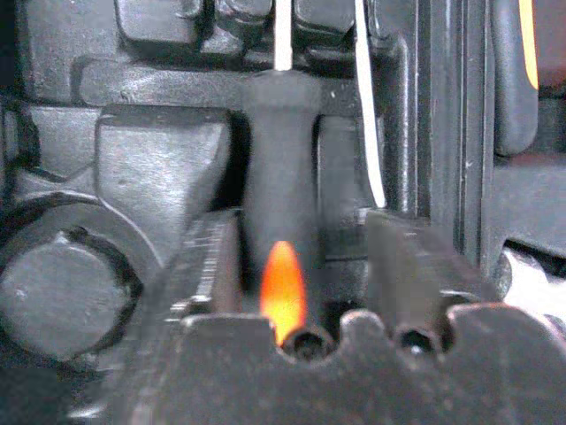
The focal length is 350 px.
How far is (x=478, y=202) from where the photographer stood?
10.1 cm

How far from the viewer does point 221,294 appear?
0.065 m

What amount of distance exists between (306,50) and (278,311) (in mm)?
75

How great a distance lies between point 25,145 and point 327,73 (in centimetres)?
8.8

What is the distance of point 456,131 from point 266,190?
5.7 centimetres

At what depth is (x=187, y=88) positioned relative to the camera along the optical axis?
107 millimetres

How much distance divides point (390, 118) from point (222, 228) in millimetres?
63

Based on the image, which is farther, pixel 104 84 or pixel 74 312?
pixel 104 84

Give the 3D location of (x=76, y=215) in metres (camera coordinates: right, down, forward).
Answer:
(-0.055, 0.001, 0.093)

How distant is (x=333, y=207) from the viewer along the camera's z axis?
0.105 metres

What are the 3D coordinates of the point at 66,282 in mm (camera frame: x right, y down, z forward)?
(-50, 17, 81)

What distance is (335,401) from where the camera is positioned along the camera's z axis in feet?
0.136

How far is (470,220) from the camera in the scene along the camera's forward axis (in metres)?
0.101

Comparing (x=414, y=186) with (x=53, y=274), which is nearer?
(x=53, y=274)

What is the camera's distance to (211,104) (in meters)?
0.108

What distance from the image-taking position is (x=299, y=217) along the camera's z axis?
0.100 metres

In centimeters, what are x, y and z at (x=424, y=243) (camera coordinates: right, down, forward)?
(2.9, 0.6, 7.0)

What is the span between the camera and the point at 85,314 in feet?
0.269

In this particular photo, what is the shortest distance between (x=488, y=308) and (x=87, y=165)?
10.2 centimetres

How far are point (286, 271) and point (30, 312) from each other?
63 millimetres
